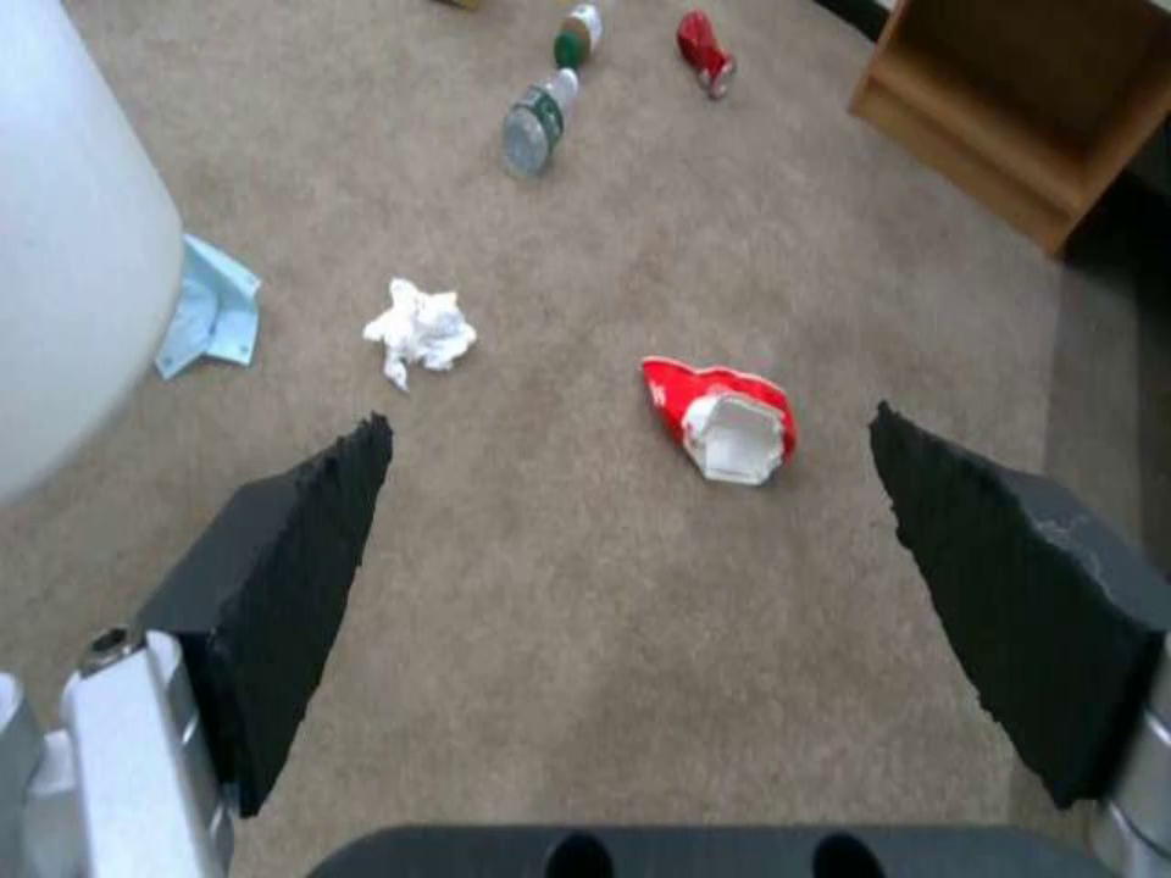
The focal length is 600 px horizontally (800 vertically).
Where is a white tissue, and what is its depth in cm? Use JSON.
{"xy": [425, 331], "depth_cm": 57.4}
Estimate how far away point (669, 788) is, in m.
0.447
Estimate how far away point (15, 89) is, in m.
0.259
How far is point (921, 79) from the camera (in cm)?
104.5
